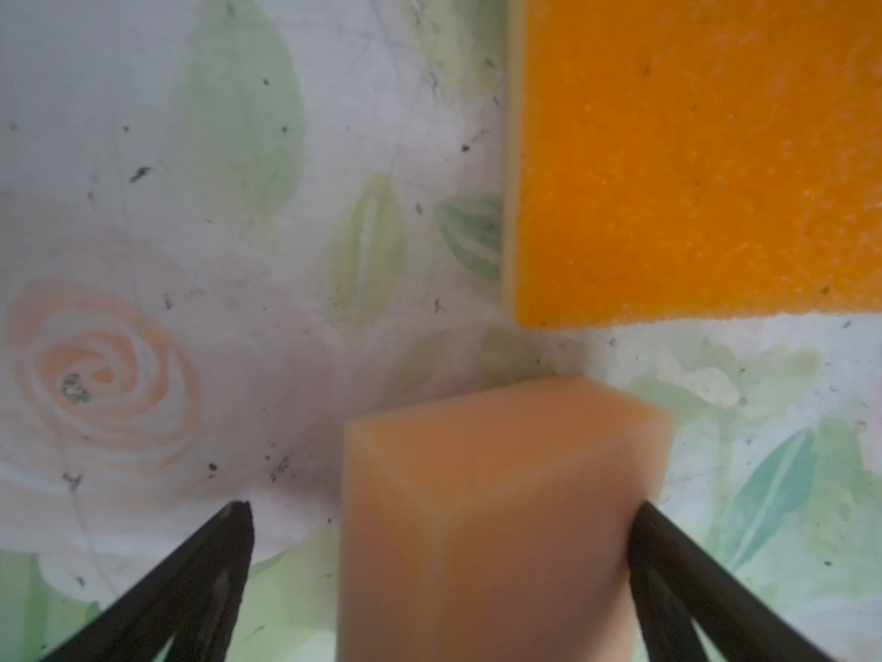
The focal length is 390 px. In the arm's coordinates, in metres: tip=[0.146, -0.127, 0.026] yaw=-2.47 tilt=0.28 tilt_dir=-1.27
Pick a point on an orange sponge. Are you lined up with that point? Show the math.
Orange sponge: pixel (756, 130)
Spot straight below the gripper: (429, 480)
Offset right in the image ≈ 0.066 m
Offset up in the image ≈ 0.087 m
Image right, in the arm's axes = (cos(yaw), sin(yaw)) = (cos(-2.47), sin(-2.47)) = (-0.783, -0.622)
Image up, in the arm's axes = (-sin(yaw), cos(yaw)) = (0.622, -0.783)
Move = offset right * image right + offset up * image up = 0.066 * (-0.783, -0.622) + 0.087 * (0.622, -0.783) = (0.002, -0.109) m
New position = tip + move = (0.146, -0.127) + (0.002, -0.109) = (0.148, -0.236) m
Distance to move = sqrt(0.002^2 + (-0.109)^2) = 0.109 m
Lined up (within 0.02 m)? 0.109 >= 0.02, so no
